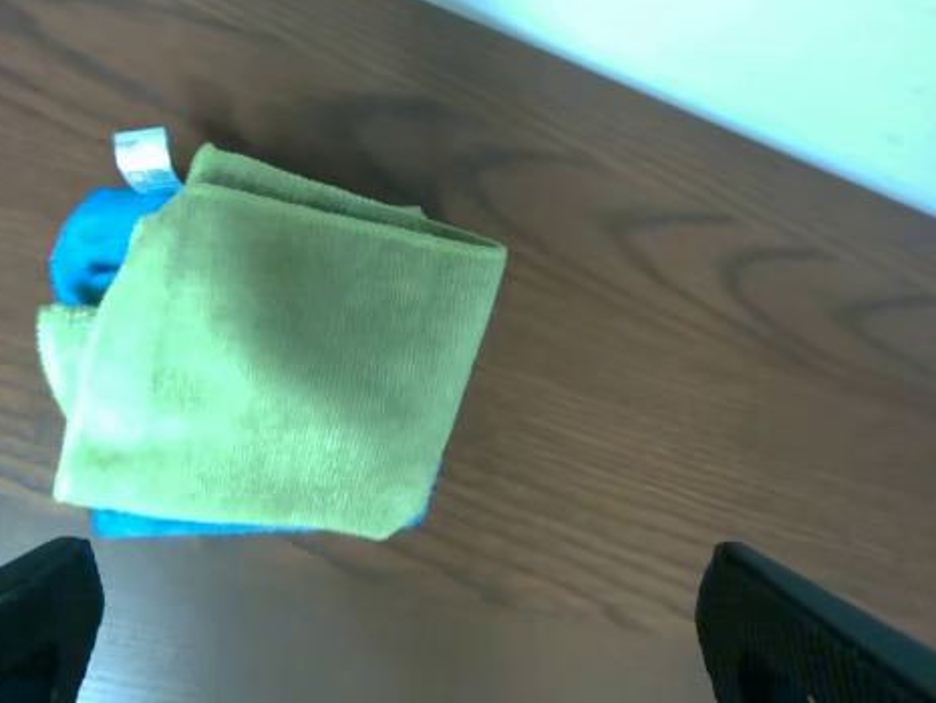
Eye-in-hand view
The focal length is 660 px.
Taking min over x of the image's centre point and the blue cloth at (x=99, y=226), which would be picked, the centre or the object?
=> The object
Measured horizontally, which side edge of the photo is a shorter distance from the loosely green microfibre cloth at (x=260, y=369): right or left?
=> Left
